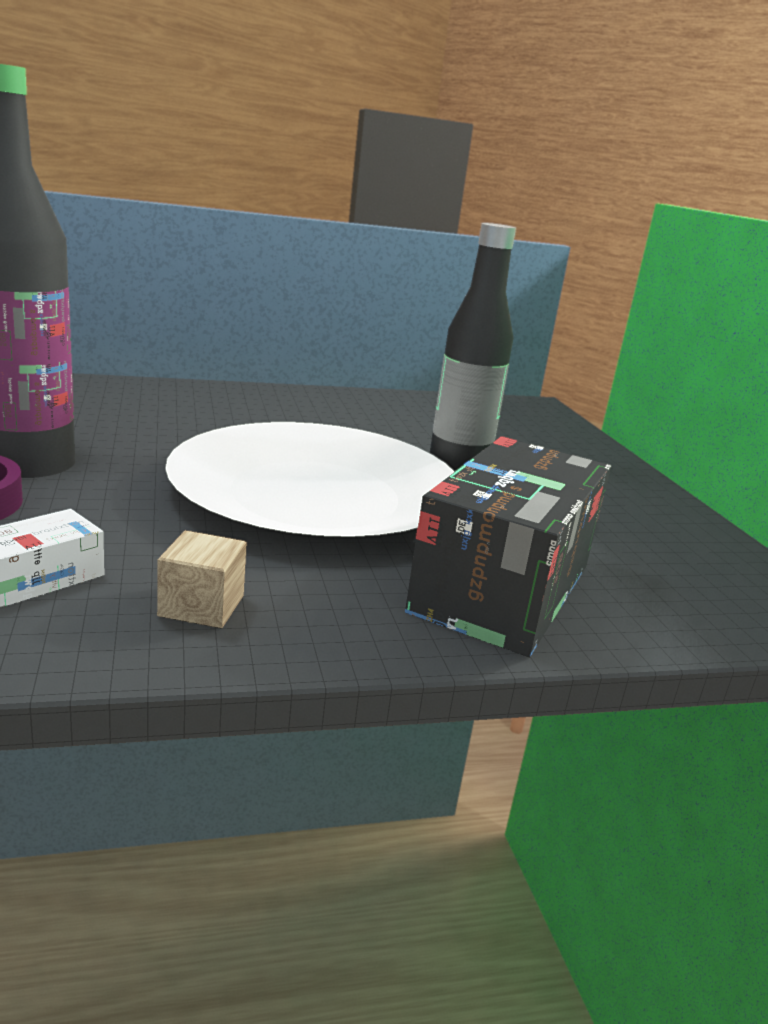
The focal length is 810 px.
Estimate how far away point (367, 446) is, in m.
0.780
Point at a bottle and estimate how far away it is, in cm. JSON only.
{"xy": [476, 356], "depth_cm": 71.3}
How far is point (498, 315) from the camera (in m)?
0.707
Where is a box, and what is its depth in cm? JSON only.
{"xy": [505, 542], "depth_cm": 48.7}
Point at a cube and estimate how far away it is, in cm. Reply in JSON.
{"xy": [201, 579], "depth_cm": 48.2}
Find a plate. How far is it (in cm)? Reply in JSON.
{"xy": [307, 478], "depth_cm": 72.1}
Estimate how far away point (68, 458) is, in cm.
68.4
